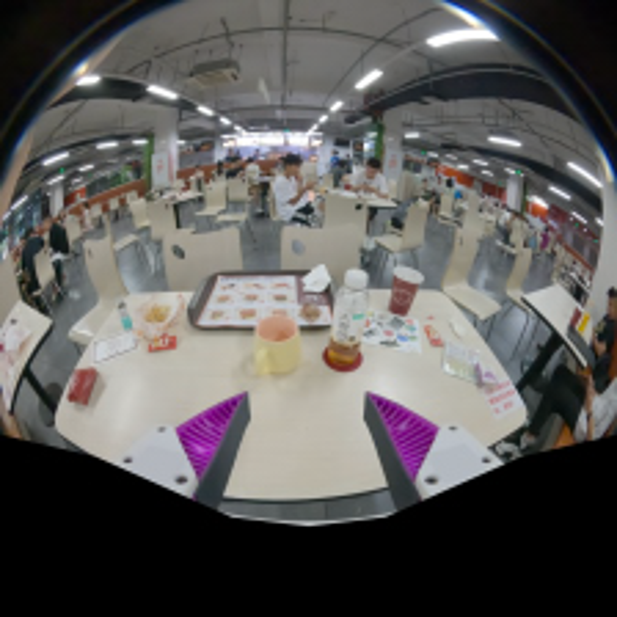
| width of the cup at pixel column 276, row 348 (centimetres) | 8 |
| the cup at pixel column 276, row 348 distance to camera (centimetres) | 44 |
